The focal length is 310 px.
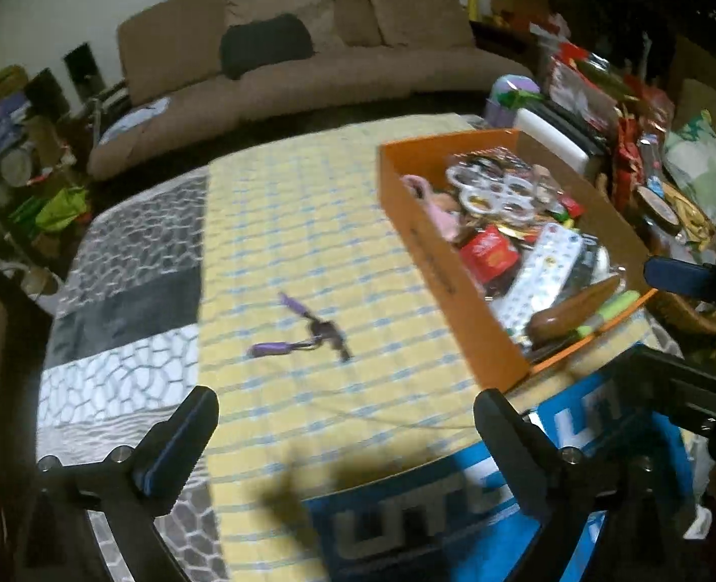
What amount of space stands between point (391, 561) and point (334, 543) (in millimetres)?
39

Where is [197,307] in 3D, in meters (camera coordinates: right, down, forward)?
(-0.193, 0.020, 0.339)

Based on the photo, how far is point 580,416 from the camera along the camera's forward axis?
188 mm

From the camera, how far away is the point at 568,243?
0.803 feet

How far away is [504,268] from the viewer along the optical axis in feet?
0.869

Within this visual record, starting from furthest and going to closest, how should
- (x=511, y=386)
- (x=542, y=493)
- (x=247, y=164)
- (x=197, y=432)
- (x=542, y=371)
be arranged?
(x=247, y=164), (x=511, y=386), (x=542, y=371), (x=197, y=432), (x=542, y=493)

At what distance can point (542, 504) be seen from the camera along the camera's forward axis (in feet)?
0.185

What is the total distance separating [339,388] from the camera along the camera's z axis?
276mm

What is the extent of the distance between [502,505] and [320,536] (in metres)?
0.125

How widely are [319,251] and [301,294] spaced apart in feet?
0.211

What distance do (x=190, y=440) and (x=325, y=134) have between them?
0.585 meters

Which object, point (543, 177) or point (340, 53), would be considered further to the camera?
point (340, 53)

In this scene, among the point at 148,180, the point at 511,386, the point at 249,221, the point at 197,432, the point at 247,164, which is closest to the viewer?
the point at 197,432

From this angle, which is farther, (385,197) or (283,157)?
(283,157)

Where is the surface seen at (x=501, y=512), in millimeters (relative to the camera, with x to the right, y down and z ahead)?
(99, 149, 155)

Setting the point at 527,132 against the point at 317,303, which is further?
the point at 527,132

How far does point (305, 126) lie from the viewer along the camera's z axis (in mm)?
950

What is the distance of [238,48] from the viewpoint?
0.940 m

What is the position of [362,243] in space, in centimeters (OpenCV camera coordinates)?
(0.6, -5.8, 37.6)

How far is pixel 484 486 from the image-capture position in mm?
169

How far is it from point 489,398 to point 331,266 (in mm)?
277

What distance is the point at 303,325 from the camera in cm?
31.7

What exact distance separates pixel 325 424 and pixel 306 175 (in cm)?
37.8
